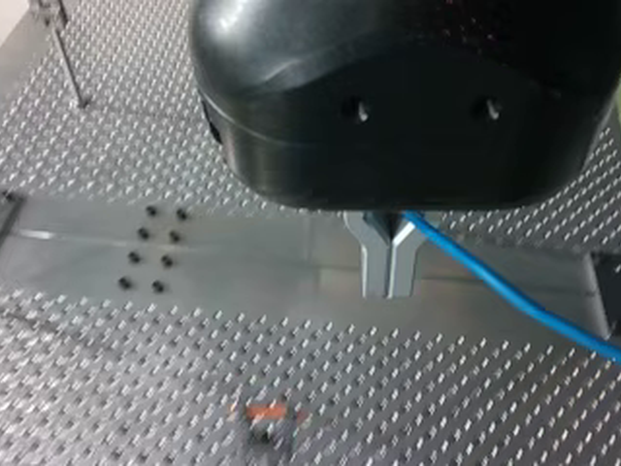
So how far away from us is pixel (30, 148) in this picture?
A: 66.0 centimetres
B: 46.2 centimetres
A: 66.0 centimetres
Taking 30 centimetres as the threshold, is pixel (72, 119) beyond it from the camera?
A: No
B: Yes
B: Yes
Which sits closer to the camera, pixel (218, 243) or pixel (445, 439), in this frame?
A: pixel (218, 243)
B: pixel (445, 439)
B: pixel (445, 439)
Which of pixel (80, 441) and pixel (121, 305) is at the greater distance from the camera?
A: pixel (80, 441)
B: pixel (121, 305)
B: pixel (121, 305)
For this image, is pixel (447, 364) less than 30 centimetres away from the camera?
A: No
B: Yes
A: No
